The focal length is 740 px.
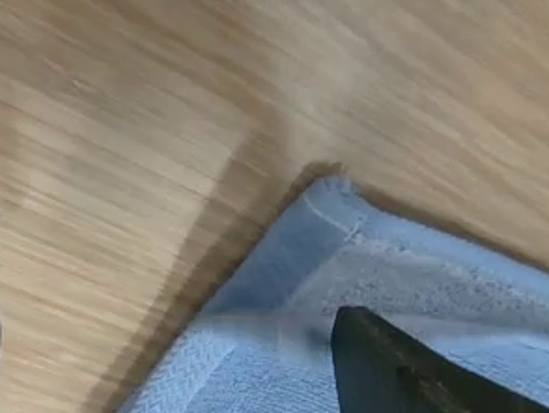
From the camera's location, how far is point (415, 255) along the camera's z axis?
0.625ft

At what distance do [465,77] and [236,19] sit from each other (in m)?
0.053

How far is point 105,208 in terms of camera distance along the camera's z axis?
164 millimetres

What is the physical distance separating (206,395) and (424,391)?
0.348 feet

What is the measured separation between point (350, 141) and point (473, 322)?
72 millimetres

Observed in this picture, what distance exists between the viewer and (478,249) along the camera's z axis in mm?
195

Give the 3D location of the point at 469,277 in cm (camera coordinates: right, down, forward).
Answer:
(5.1, 1.9, 19.9)

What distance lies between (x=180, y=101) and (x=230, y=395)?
8.5 cm

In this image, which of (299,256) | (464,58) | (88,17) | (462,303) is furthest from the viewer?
(462,303)

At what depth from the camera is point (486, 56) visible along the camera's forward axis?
163 mm

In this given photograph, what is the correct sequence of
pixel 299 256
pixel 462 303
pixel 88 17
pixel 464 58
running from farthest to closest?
pixel 462 303 → pixel 299 256 → pixel 464 58 → pixel 88 17

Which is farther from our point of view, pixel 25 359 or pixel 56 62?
pixel 25 359

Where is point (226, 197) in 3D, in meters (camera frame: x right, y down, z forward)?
(-0.011, -0.002, 0.169)

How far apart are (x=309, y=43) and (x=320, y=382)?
9.5 centimetres

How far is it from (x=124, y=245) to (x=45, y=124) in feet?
0.119

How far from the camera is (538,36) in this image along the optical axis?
16.2 cm

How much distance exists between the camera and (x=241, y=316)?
18.7cm

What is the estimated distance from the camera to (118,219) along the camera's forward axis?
0.547ft

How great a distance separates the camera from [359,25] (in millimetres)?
152

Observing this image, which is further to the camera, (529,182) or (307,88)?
(529,182)

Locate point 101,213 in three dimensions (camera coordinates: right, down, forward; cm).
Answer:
(-4.0, 0.2, 16.5)

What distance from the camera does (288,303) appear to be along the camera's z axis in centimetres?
19.0

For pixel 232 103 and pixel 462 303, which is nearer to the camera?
pixel 232 103
